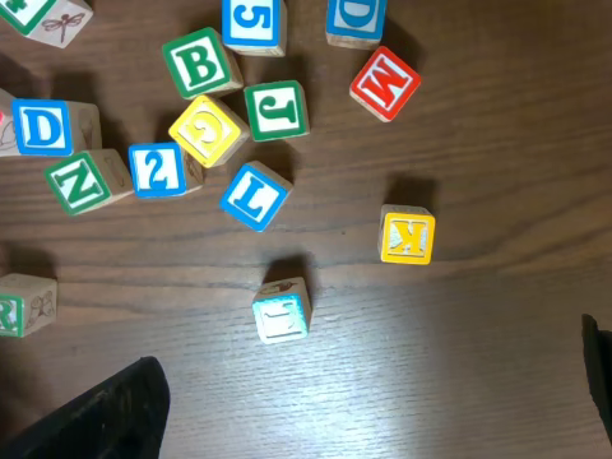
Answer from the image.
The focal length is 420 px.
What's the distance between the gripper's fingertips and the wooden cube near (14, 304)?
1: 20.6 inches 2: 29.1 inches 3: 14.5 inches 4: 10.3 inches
4
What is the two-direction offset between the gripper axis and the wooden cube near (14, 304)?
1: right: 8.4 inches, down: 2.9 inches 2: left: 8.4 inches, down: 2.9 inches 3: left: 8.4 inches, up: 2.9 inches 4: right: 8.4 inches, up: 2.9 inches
2
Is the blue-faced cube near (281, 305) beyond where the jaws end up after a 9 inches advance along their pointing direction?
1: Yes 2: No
2
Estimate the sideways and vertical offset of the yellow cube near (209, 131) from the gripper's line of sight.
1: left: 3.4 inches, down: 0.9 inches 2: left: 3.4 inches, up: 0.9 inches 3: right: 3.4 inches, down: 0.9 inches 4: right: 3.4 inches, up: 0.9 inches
2
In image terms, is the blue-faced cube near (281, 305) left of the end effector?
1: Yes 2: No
1
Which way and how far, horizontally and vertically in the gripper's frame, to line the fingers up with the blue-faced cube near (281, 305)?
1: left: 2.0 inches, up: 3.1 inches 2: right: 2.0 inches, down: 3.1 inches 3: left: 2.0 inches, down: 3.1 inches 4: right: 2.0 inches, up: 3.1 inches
3
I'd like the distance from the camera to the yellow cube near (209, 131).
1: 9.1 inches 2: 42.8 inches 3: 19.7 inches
1
